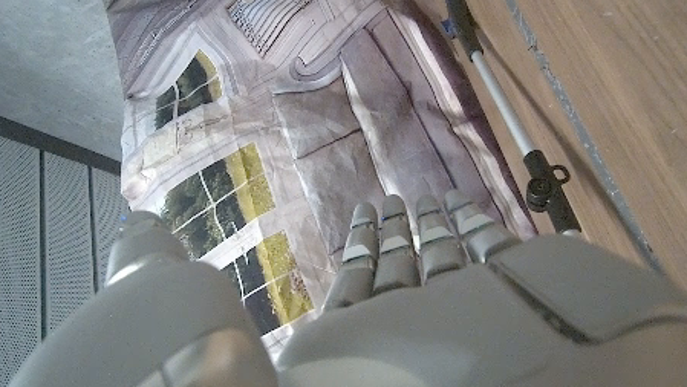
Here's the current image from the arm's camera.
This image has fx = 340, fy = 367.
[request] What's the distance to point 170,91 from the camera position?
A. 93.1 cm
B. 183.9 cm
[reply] A
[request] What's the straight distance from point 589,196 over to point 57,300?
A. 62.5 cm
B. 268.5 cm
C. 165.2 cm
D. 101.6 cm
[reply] C
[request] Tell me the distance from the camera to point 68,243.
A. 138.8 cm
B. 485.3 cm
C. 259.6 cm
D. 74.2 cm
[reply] A
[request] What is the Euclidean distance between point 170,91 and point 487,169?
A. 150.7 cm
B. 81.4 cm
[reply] B
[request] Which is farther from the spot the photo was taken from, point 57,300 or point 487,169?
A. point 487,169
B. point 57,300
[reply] B
